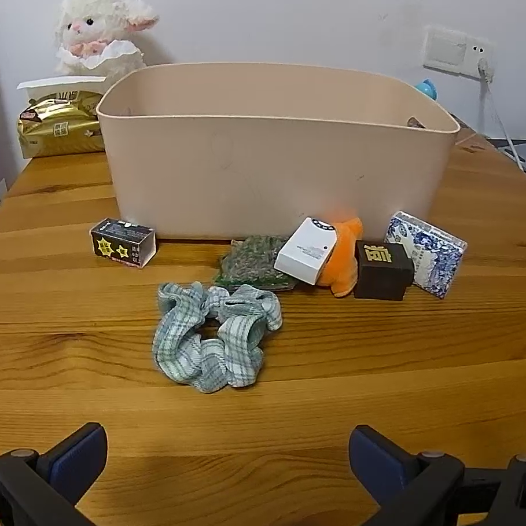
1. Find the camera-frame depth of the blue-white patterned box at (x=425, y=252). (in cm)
Somewhere near 29.8 centimeters.
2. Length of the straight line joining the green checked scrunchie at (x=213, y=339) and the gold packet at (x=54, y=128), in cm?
Straight line: 40.7 centimeters.
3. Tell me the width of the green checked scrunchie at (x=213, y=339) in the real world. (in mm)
The green checked scrunchie at (x=213, y=339): about 61 millimeters.
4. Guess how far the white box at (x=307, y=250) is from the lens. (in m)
Depth: 0.288 meters.
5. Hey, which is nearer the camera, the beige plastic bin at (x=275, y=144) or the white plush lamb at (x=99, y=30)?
Pretty sure it's the beige plastic bin.
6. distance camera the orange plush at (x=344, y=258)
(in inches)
That's 11.7 inches.
